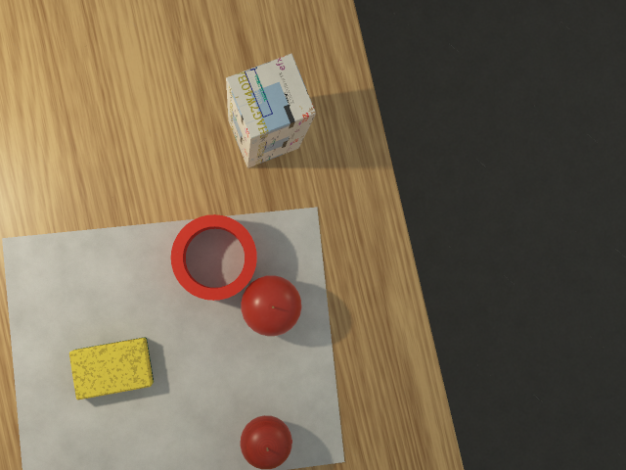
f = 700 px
1. Determine whether pixel (312, 90) is located at a distance greater than 50 cm from the camera. Reply YES or NO.
YES
2. What's the distance from my viewpoint to the sponge @ (111, 368)? In cm, please. Tell me briefly.
85.9 cm from the camera.
3. How much is the distance from pixel (293, 130) to the sponge @ (111, 368)? In cm, please. Tell me briefly.
About 37.0 cm.
